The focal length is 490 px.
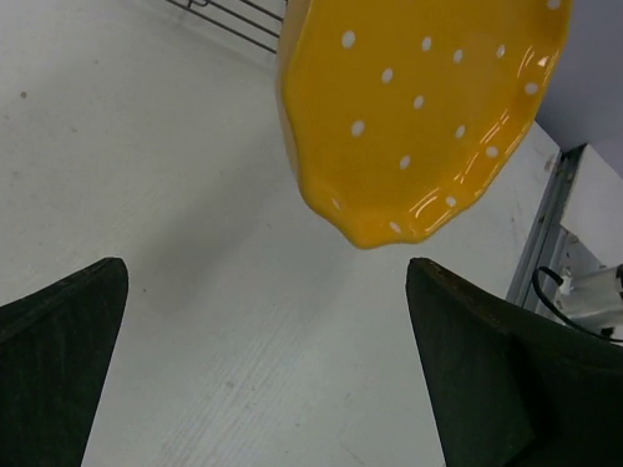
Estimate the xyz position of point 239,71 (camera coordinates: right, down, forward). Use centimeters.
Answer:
(-7.4, -16.6, 49.0)

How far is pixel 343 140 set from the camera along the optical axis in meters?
0.214

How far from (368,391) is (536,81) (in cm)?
29.5

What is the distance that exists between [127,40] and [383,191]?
1.053 ft

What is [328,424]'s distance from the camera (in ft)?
1.363

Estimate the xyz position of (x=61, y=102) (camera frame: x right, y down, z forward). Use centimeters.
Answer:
(-20.6, -10.8, 38.5)

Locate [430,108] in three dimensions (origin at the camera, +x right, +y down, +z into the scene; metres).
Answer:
(0.060, -0.063, 0.248)

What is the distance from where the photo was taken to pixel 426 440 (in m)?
0.461

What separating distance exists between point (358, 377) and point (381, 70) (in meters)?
0.306

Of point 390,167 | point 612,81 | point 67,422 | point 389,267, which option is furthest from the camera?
point 612,81

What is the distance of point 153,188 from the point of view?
402 millimetres

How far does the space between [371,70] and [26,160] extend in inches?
11.16

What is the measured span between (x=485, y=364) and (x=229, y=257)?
13.40 inches

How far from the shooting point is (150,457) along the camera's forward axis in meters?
0.338

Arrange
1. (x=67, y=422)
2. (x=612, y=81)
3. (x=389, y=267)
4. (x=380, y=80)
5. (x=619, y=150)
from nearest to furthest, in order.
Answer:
(x=67, y=422), (x=380, y=80), (x=389, y=267), (x=612, y=81), (x=619, y=150)

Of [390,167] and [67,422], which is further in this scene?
[390,167]

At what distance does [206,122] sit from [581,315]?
474 mm

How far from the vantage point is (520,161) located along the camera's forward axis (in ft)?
2.294

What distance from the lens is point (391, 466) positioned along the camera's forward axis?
43.4 centimetres

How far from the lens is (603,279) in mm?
563

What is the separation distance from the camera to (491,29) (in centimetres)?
24.9

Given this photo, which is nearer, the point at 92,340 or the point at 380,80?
the point at 92,340
